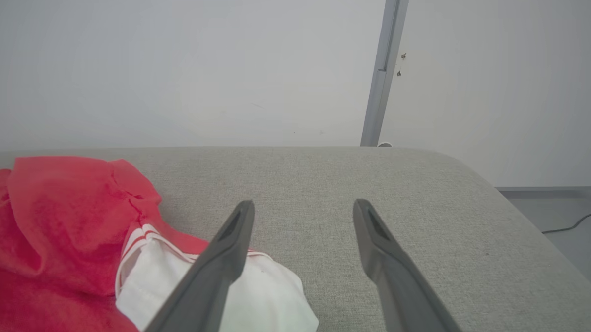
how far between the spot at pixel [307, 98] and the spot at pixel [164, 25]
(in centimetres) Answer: Close to 31.1 centimetres.
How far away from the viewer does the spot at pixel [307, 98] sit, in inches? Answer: Roughly 22.0 inches from the viewpoint.
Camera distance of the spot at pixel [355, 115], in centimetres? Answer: It's roughly 59.3 centimetres from the lens.
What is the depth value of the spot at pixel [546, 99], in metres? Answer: Around 0.700 metres.
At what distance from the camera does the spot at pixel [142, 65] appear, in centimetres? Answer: Close to 49.0 centimetres.
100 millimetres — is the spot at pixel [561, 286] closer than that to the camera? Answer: no
